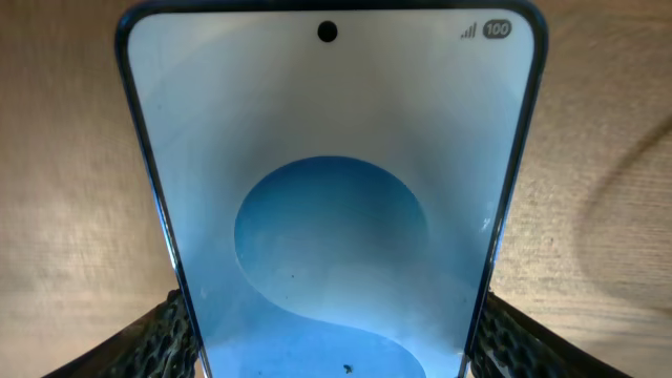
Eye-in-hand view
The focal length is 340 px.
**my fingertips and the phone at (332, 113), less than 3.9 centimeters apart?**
No.

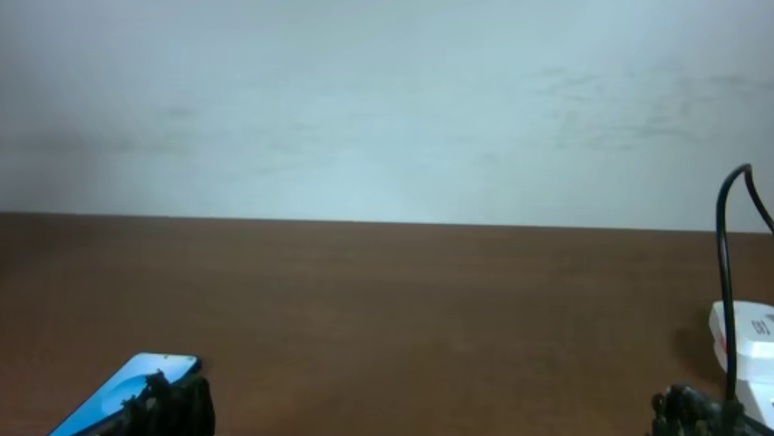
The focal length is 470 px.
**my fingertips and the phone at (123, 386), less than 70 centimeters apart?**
Yes.

